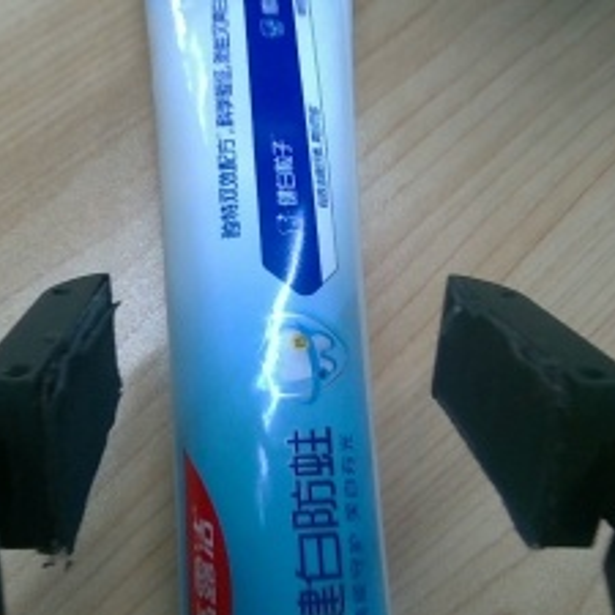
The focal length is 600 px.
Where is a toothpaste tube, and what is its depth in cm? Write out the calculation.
Position in the image: (266, 329)
Endpoints: (169, 333), (363, 322)
Span in the image = √((363 − 169)² + (333 − 322)²) = 194 px
Real span ≈ 3.6 cm
Distance = focal length × real span ÷ span in the image = 600 × 3.6 ÷ 194 = 11.1 cm
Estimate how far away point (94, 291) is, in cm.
9.4
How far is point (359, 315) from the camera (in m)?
0.112
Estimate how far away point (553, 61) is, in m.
0.157
